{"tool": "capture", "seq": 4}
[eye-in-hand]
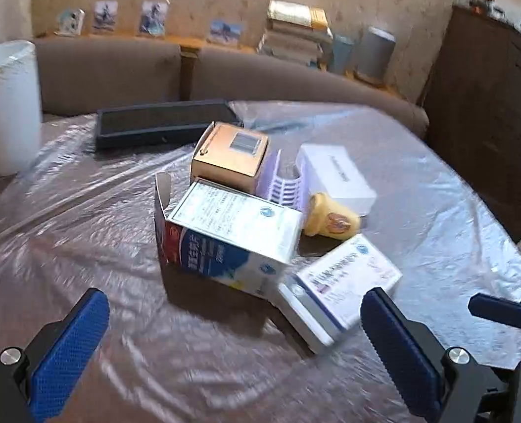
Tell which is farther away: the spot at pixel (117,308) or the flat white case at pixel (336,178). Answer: flat white case at pixel (336,178)
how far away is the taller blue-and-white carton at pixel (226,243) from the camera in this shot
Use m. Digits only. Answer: 0.17
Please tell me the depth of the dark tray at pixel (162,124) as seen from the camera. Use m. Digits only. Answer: 0.29
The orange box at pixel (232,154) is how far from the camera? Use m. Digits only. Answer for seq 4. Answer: 0.21
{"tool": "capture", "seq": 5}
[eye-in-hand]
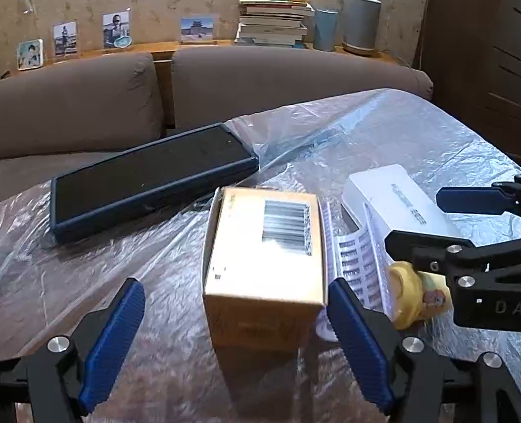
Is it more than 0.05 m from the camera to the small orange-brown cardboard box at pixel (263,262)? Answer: yes
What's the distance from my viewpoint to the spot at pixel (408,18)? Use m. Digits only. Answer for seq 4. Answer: 0.99
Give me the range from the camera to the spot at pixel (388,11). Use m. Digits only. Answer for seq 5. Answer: 0.96
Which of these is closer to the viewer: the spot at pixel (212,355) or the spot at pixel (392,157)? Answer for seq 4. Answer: spot at pixel (212,355)
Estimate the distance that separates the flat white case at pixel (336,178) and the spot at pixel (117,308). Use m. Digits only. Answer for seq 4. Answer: 0.21
